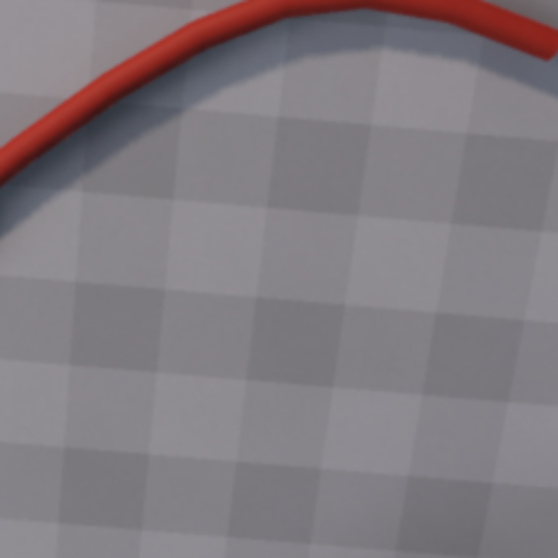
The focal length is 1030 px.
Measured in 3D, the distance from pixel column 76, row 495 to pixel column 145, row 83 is 48 mm.
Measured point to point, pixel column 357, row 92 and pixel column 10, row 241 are 40 mm apart.
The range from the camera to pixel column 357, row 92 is 107 mm.
